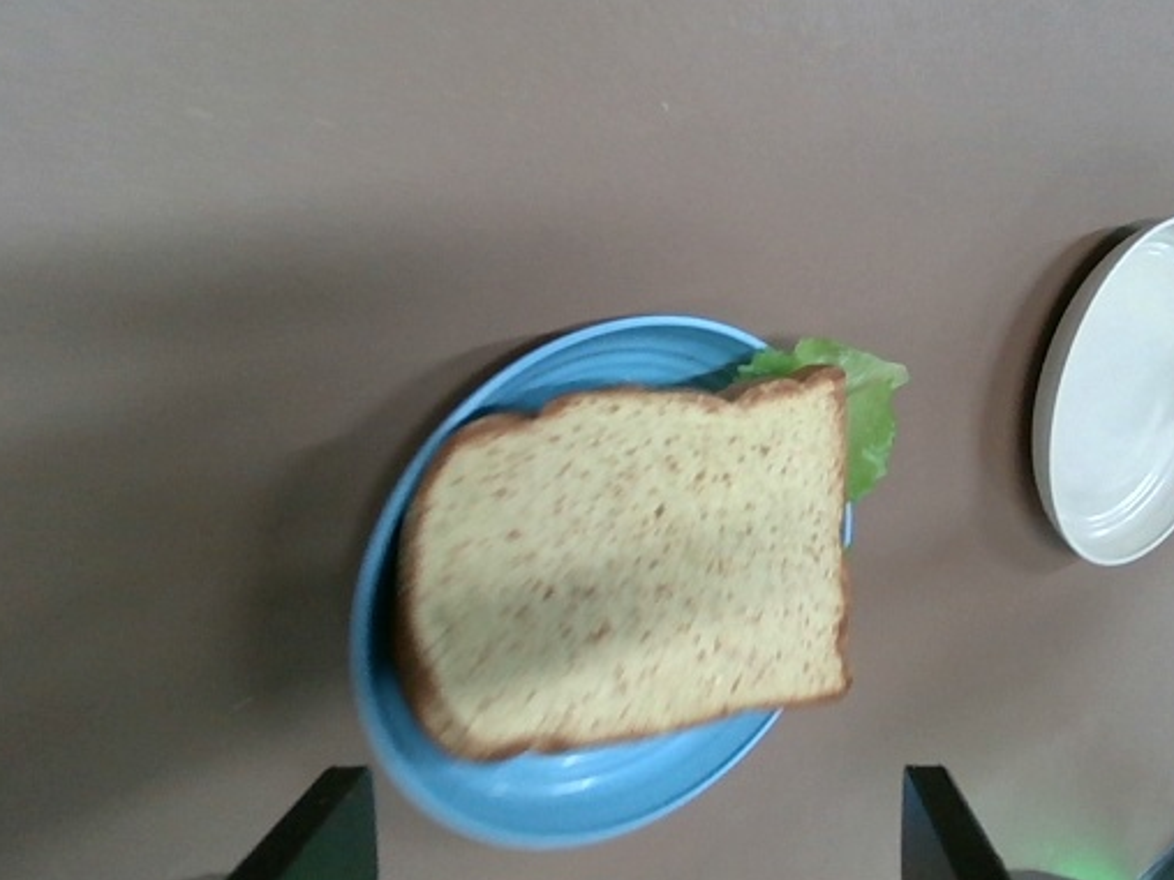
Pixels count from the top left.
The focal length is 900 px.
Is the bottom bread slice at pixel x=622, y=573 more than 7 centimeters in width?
Yep.
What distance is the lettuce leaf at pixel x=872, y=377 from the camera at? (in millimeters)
348 millimeters.
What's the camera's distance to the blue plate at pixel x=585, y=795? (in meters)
0.349 meters.
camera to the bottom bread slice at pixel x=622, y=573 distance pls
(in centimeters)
30.1 centimeters.
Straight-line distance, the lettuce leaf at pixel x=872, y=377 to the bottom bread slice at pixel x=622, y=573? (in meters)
0.125 meters.
